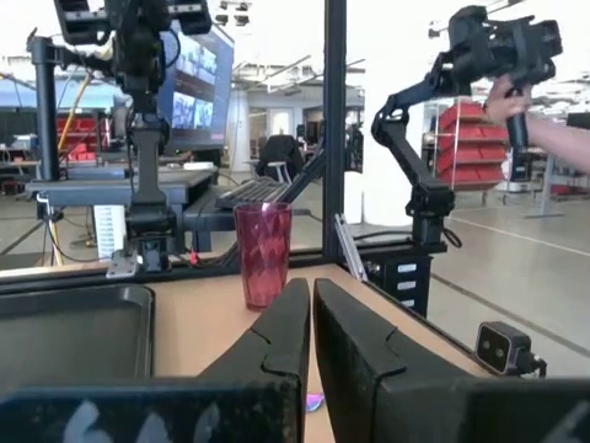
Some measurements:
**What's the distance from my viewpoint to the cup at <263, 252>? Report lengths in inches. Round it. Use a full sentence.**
The cup at <263, 252> appears at a camera distance of 21 inches.

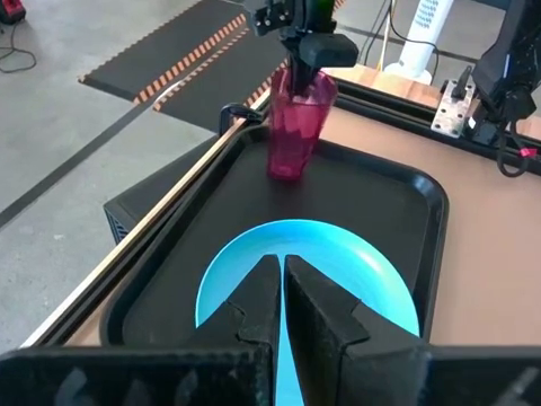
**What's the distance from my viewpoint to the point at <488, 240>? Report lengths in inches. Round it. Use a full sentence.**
The point at <488, 240> appears at a camera distance of 22 inches.

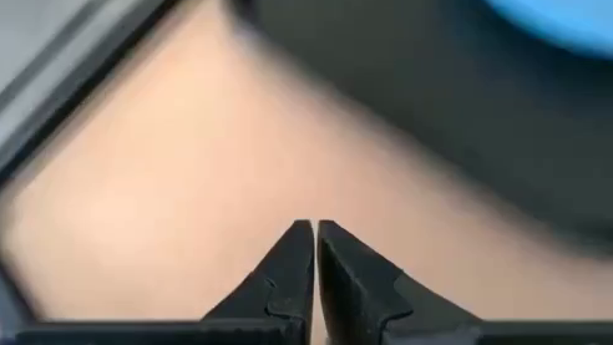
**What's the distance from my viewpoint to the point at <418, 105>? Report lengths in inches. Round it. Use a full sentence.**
The point at <418, 105> appears at a camera distance of 10 inches.

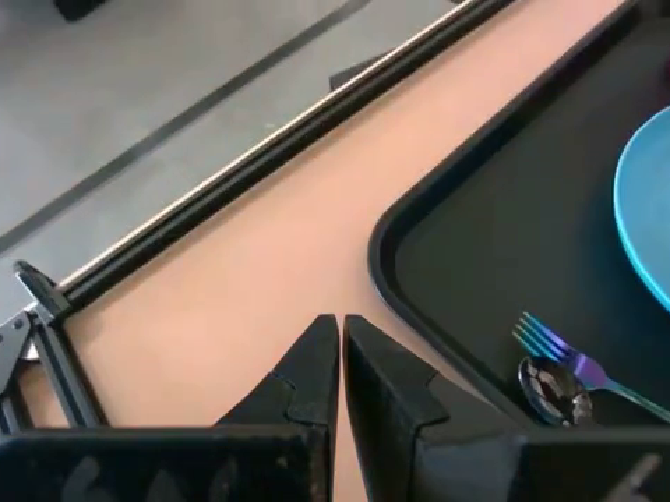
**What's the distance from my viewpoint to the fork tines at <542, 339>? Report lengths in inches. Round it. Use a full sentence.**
The fork tines at <542, 339> appears at a camera distance of 13 inches.

